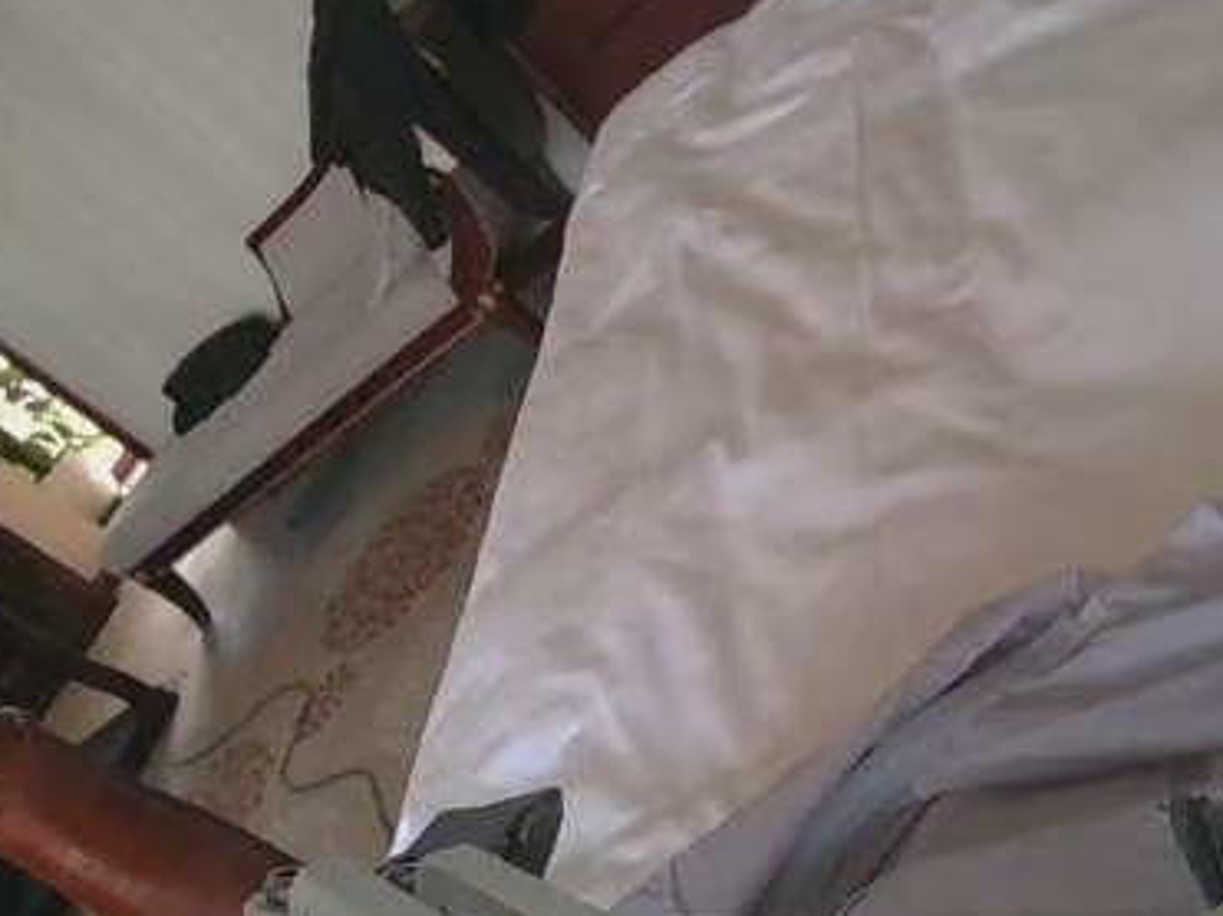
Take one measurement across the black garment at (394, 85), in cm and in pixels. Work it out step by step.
Actual size: about 46.1 cm
Edges: (312, 98), (511, 67)
Size in pixels = sqrt((511 - 312)^2 + (98 - 67)^2) = 201 px
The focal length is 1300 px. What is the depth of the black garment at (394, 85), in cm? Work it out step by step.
Depth = focal length * actual size / size in pixels = 1300 * 46.1 / 201 = 298.2 cm
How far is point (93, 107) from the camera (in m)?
3.67
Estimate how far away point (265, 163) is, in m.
3.78
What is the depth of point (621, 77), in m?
3.13
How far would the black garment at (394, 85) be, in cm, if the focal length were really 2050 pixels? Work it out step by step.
Depth = focal length * actual size / size in pixels = 2050 * 46.1 / 201 = 470.2 cm
